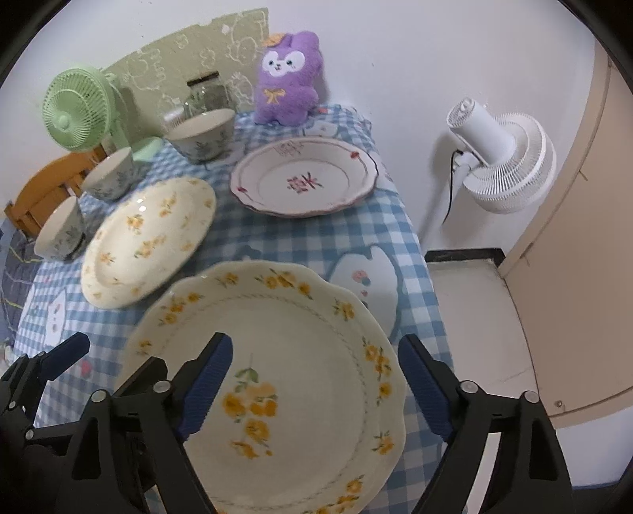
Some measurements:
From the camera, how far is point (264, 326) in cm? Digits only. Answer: 18.4
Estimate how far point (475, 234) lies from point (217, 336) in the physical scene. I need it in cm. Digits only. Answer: 114.5
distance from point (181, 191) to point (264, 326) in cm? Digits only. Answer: 22.1
